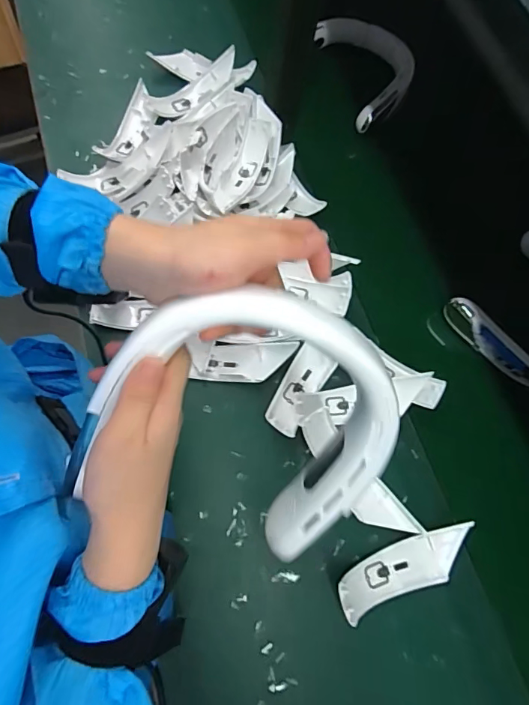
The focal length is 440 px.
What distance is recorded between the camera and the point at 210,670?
0.52 metres

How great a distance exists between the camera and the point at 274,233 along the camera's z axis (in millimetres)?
258

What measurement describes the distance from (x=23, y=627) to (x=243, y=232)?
0.23 meters

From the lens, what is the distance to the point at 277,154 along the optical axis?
2.116 feet

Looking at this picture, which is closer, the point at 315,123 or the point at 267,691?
the point at 267,691

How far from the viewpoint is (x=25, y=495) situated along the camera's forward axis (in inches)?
10.25

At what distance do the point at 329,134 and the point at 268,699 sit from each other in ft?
2.70

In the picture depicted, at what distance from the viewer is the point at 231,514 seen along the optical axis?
1.856 ft

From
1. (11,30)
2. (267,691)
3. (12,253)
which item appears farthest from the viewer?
(11,30)

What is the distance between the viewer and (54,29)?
0.77 m

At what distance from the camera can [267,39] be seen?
2.721 feet

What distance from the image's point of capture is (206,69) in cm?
72.0

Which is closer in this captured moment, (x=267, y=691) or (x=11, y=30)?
(x=267, y=691)

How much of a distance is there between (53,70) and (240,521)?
2.730 feet

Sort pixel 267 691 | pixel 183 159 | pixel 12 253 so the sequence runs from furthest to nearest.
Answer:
pixel 183 159 > pixel 267 691 > pixel 12 253

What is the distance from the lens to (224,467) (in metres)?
0.58

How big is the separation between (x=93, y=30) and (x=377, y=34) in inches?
21.12

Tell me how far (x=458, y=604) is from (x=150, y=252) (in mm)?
553

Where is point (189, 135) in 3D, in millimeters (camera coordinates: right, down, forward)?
(-121, -340, 645)

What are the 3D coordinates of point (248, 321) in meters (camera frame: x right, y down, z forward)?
(-0.012, -0.022, 0.264)

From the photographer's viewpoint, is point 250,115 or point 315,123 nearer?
point 250,115

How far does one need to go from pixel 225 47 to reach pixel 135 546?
783 mm

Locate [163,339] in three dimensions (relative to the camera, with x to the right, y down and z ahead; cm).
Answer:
(-6.3, -1.1, 26.3)
